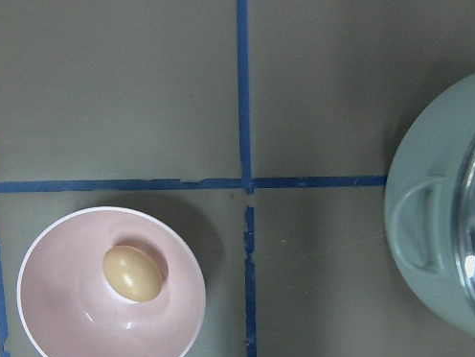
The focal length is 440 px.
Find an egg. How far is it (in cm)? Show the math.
Pixel: (132, 273)
Endpoints: (109, 250), (155, 296)
Size in the image = sqrt((155 - 109)^2 + (296 - 250)^2) = 65 px
Real size ≈ 5.7 cm
Depth = focal length * real size / size in the image = 440 * 5.7 / 65 = 38.6 cm
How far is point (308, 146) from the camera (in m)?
0.415
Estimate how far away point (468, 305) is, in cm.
31.1
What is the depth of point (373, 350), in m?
0.449
